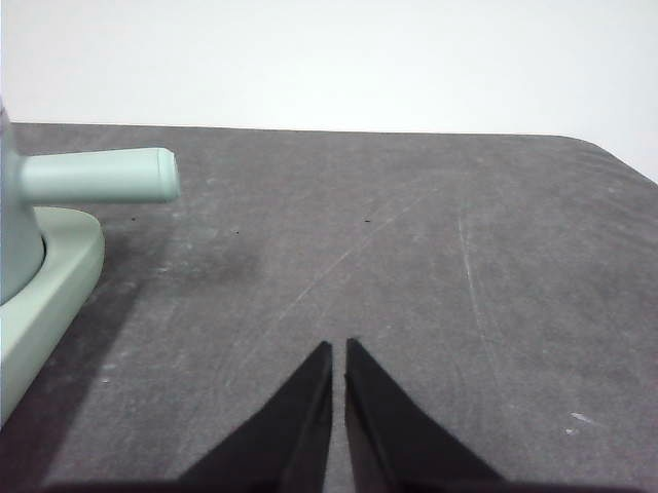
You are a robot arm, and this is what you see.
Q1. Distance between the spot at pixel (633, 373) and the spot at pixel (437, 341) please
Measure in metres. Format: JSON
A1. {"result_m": 0.125}

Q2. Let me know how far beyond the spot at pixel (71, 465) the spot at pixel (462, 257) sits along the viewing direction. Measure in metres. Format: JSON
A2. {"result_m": 0.183}

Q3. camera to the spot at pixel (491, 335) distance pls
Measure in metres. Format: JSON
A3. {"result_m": 0.325}

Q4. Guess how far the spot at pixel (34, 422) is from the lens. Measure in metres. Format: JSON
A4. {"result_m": 0.248}

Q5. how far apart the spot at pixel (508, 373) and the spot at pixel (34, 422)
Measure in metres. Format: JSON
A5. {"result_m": 0.275}

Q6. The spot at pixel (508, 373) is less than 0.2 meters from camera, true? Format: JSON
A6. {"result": false}

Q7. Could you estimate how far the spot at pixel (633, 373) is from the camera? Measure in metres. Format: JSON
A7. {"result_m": 0.301}

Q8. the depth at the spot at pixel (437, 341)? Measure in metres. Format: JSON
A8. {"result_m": 0.317}

